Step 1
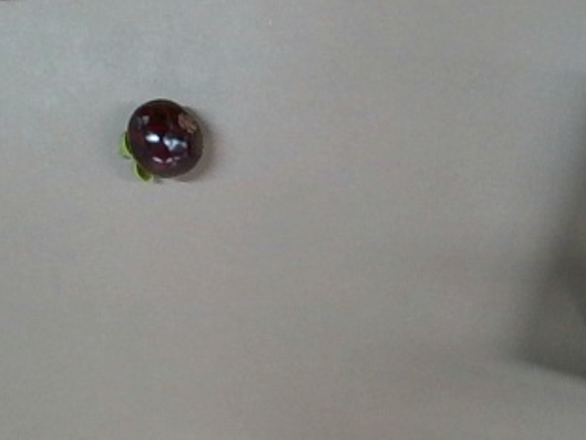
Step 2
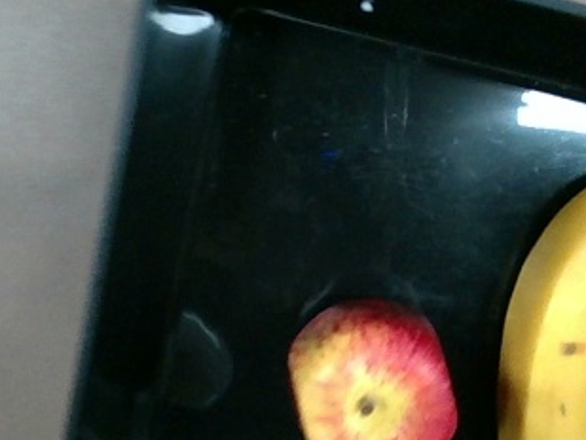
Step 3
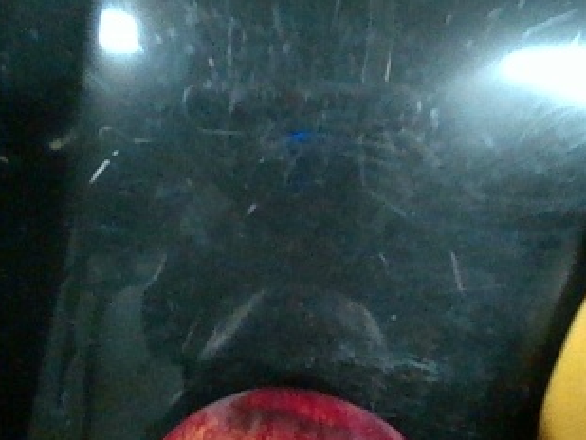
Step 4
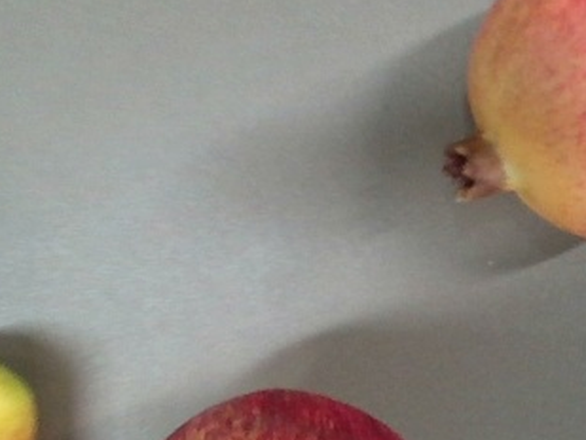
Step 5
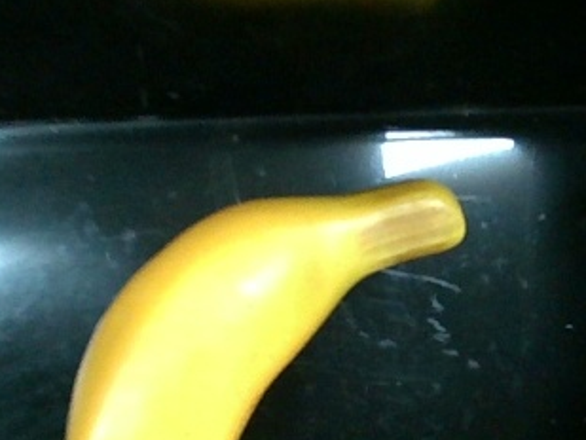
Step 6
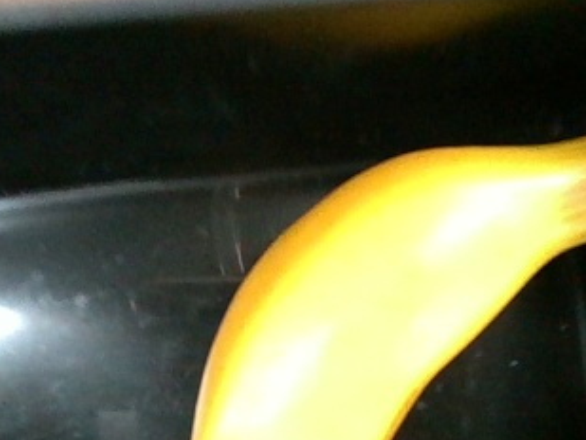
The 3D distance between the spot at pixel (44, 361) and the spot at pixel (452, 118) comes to 120 mm.
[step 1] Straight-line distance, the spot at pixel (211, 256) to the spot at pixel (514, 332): 270 mm.
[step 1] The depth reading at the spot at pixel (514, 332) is 625 mm.
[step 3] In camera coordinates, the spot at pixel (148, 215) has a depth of 181 mm.
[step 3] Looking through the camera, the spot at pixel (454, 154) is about 176 mm away.
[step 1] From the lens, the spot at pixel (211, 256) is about 631 mm away.
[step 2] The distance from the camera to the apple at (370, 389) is 274 mm.
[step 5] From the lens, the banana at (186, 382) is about 142 mm away.
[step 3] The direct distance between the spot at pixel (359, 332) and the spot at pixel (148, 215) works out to 60 mm.
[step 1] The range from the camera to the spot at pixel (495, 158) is 611 mm.
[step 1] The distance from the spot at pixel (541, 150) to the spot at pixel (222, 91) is 268 mm.
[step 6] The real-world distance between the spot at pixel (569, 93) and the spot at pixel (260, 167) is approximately 78 mm.
